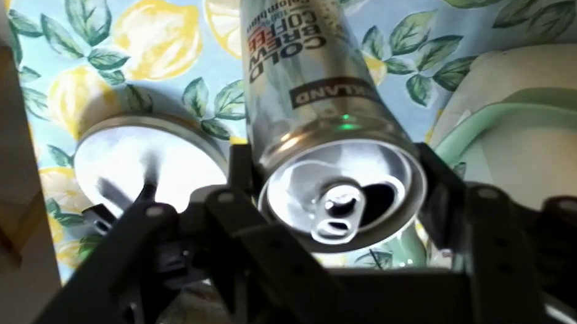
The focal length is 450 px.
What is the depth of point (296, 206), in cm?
14.3
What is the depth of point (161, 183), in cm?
43.0
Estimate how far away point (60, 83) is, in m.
0.400
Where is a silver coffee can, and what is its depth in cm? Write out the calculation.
Location: (314, 67)
Endpoints: (249, 144), (373, 81)
Span in pixels = √((373 − 249)² + (144 − 81)²) = 139 px
Actual span ≈ 4.6 cm
Distance = focal length × actual span / span in pixels = 450 × 4.6 / 139 = 14.9 cm
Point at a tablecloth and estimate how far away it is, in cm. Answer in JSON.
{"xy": [158, 39], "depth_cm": 35.8}
